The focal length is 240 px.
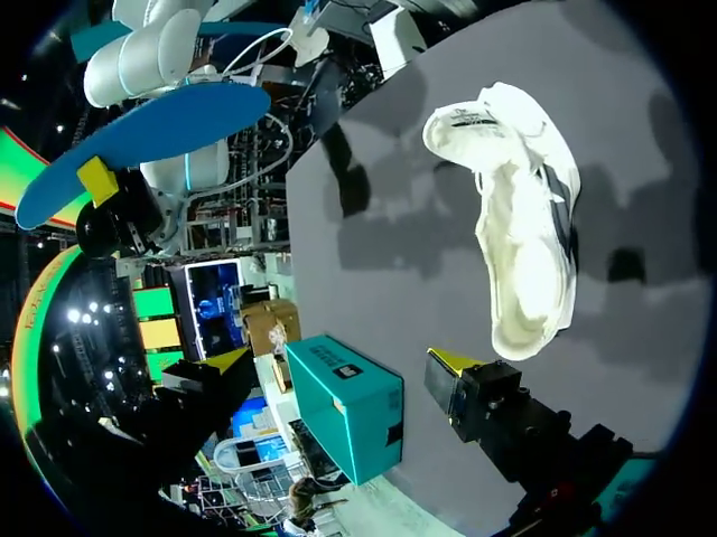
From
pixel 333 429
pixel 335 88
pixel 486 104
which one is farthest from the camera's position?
pixel 335 88

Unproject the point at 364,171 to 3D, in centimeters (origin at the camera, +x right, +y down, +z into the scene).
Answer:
(3.0, -20.5, 47.7)

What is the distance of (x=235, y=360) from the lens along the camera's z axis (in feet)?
0.281

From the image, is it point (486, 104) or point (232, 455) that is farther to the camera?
point (232, 455)

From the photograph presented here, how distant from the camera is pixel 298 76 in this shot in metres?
2.464

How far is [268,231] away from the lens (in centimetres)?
251.8

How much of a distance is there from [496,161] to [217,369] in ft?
0.738

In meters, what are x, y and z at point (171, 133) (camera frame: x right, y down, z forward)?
(-0.140, -0.105, 0.123)

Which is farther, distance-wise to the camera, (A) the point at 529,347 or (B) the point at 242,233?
(B) the point at 242,233

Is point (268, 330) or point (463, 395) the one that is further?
point (268, 330)

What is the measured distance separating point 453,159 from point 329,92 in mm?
2321

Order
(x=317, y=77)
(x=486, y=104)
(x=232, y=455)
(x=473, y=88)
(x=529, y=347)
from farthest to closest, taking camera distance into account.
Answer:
(x=232, y=455) → (x=317, y=77) → (x=473, y=88) → (x=529, y=347) → (x=486, y=104)

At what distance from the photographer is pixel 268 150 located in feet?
7.365

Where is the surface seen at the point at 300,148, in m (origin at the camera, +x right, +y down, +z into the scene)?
(-0.564, -1.359, 2.415)

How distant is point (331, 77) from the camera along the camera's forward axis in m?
1.750

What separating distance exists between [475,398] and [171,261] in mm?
2822

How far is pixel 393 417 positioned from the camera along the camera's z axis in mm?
434

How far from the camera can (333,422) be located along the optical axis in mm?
667

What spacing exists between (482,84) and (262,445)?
7208mm

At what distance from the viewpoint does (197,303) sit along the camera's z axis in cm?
523.9

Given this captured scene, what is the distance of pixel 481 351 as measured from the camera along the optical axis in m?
0.290

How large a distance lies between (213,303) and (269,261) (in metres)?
2.624

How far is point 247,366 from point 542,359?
31.3cm
